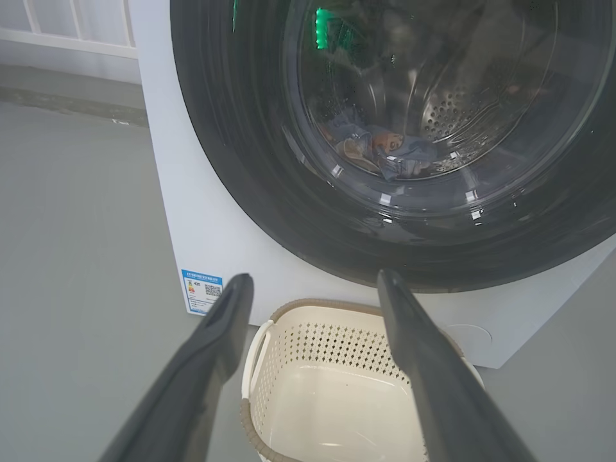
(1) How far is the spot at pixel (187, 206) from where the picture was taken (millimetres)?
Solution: The depth is 404 millimetres.
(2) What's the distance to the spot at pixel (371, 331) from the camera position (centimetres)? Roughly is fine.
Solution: 48 centimetres from the camera.
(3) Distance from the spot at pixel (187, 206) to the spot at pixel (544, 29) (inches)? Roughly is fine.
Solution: About 17 inches apart.
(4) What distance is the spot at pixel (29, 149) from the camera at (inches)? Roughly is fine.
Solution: 34 inches.
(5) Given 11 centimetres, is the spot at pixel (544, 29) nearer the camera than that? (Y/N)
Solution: N
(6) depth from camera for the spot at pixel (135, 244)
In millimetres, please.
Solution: 677 millimetres from the camera.
